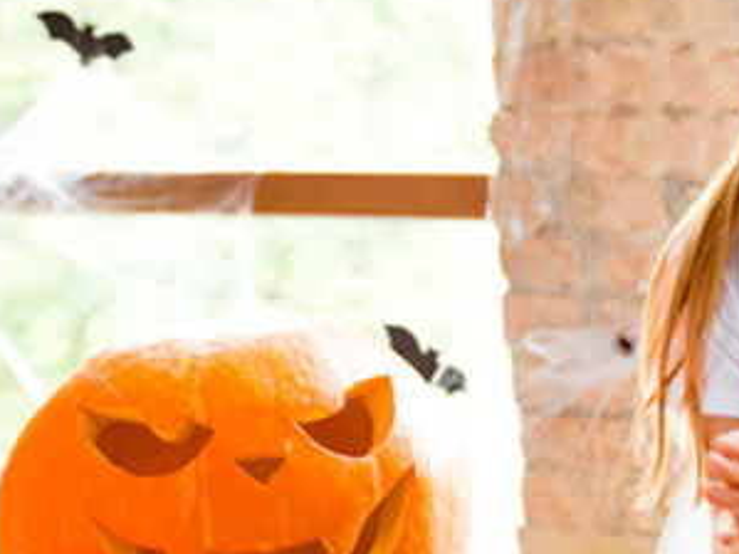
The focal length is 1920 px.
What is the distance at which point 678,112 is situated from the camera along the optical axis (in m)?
2.63

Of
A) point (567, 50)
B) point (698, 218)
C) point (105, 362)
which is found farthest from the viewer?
point (567, 50)

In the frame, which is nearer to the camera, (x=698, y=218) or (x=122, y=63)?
(x=698, y=218)

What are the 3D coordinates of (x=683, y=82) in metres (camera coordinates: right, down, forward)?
(0.42, -0.27, 2.61)

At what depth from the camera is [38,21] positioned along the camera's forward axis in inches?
137

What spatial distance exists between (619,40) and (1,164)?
134cm

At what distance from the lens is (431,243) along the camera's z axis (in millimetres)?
3110

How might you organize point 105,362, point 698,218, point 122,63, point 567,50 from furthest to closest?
point 122,63 → point 567,50 → point 698,218 → point 105,362

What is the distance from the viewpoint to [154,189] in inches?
132

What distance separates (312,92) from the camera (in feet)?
10.5

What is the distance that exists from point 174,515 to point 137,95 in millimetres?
2161

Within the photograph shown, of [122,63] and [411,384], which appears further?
[122,63]

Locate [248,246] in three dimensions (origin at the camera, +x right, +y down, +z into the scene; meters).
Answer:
(-0.19, -0.05, 3.33)

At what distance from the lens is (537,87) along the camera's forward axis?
9.02ft

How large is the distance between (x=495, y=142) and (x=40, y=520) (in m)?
1.61

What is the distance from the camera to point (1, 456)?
12.5 ft

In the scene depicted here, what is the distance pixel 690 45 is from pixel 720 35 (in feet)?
0.15

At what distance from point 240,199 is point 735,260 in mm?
1675

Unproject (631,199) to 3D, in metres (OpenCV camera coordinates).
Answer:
(0.36, -0.11, 2.70)

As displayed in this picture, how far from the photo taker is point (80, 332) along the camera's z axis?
360cm

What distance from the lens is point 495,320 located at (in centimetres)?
308

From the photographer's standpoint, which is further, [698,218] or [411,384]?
[698,218]

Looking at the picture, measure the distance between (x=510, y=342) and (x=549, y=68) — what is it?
42 centimetres
